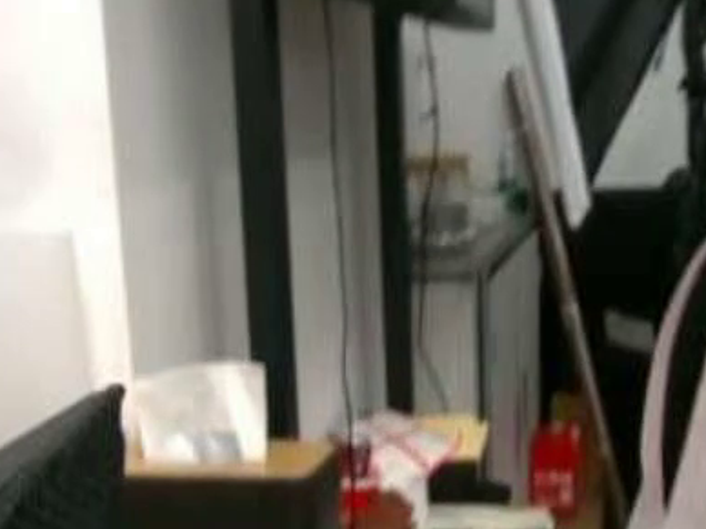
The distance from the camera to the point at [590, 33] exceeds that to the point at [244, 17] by 31.2 cm.
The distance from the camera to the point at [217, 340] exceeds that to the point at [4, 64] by 14.6 cm.
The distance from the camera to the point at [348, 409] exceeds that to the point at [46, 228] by 36.6 cm.
